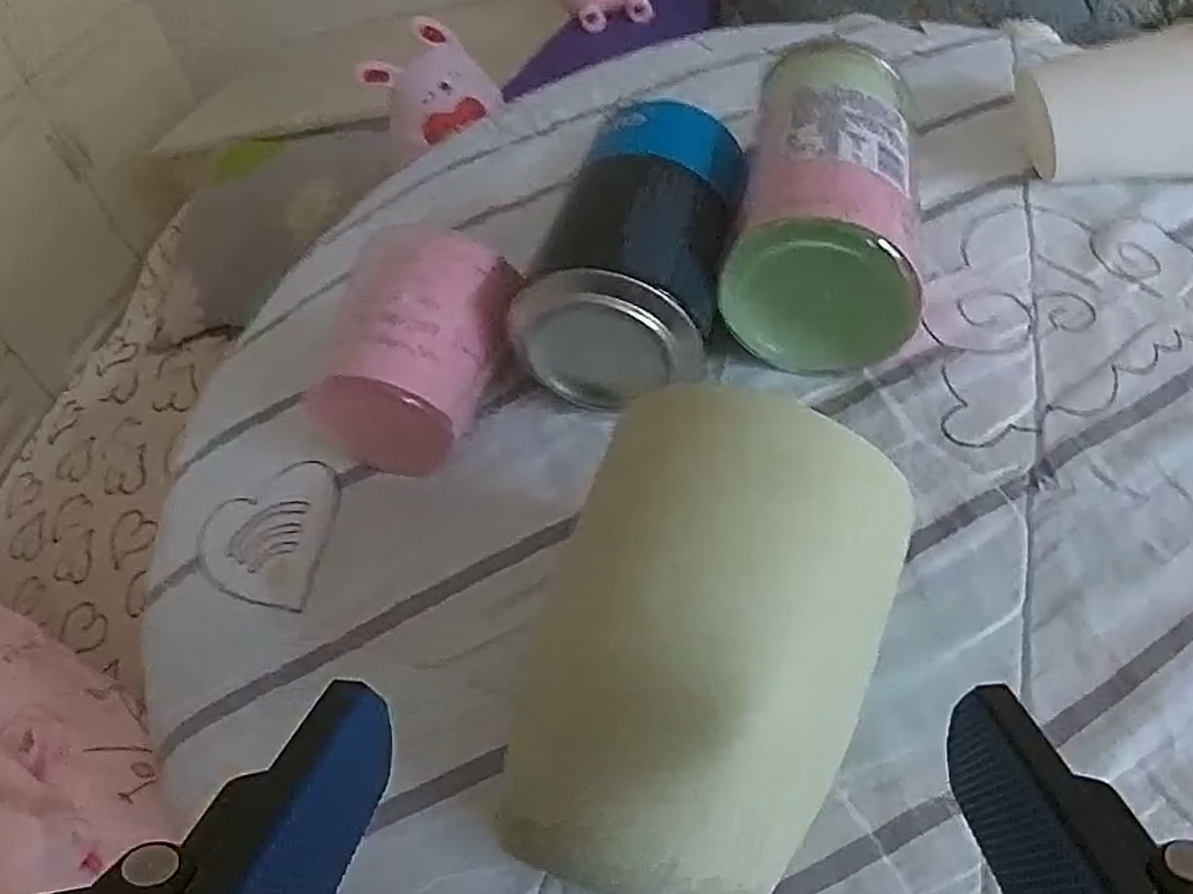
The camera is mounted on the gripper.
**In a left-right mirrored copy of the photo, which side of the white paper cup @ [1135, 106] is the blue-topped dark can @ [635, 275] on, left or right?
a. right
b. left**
a.

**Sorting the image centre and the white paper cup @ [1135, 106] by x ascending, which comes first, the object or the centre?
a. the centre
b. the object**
a.

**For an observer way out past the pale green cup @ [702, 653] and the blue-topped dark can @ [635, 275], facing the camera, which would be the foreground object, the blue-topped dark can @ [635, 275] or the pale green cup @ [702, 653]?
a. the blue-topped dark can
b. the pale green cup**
a.

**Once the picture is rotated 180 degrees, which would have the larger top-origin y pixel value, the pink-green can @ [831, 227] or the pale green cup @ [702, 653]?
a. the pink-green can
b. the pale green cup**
a.

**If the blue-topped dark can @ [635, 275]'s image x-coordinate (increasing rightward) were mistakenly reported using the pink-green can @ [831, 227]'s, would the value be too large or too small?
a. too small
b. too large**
b.

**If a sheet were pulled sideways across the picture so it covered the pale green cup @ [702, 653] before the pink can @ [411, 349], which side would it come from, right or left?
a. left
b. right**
b.

